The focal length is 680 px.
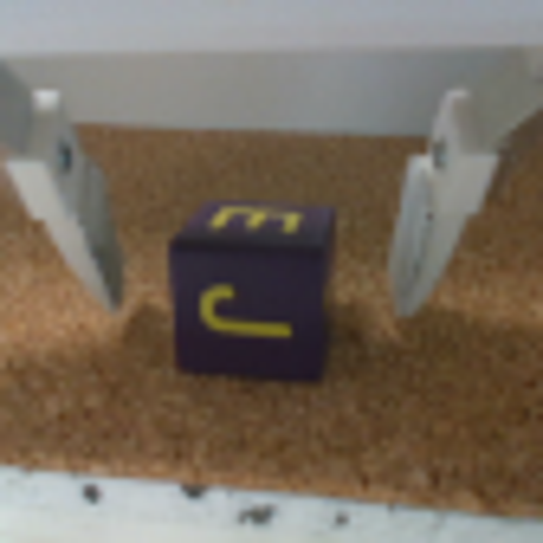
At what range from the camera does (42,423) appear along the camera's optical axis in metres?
0.149

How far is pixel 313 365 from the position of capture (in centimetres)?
15.9

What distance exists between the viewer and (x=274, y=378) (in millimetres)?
162

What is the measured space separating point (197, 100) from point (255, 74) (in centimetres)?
3.9

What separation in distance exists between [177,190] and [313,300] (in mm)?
165

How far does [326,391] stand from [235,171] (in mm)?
190

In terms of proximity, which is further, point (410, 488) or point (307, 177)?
point (307, 177)

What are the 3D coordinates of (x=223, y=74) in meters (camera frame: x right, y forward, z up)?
(-0.032, 0.397, 0.116)

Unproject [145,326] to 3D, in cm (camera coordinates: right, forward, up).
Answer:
(-3.7, 18.8, -1.5)

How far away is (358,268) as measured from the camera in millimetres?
222

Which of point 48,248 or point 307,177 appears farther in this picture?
point 307,177

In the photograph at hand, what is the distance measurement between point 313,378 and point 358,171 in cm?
18.4

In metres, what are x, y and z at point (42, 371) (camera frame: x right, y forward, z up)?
(-0.058, 0.167, -0.024)

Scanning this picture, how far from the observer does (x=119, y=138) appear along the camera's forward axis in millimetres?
387

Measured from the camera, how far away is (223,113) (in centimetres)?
40.5

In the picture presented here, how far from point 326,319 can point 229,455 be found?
0.042 meters

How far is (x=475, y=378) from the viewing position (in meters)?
0.162

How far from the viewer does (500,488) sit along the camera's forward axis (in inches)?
5.08

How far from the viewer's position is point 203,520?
0.442ft

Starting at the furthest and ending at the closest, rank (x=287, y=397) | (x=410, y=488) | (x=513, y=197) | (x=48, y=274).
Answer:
(x=513, y=197)
(x=48, y=274)
(x=287, y=397)
(x=410, y=488)

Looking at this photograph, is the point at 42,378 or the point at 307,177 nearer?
the point at 42,378

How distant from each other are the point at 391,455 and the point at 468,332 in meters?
0.057

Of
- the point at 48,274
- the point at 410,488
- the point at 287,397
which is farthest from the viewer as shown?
the point at 48,274
